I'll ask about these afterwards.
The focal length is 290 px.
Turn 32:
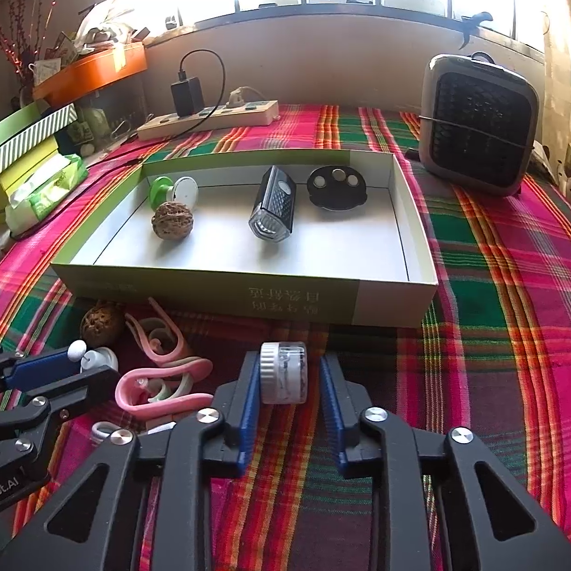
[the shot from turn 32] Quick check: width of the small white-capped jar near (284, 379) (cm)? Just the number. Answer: 1.8
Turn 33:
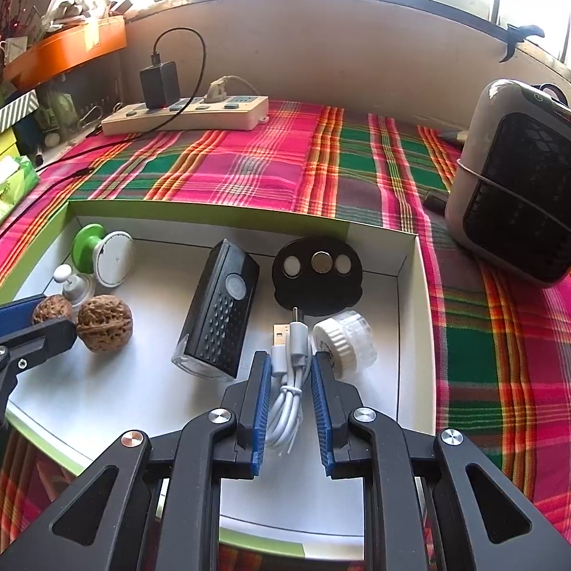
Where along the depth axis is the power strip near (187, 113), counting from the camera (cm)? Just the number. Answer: 29.4
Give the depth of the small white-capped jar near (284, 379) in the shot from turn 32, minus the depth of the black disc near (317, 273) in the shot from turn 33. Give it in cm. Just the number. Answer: -3.3
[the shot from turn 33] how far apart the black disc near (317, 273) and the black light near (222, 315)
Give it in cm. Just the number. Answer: 4.9
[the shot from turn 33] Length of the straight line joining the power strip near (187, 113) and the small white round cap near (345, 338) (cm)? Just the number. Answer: 33.4
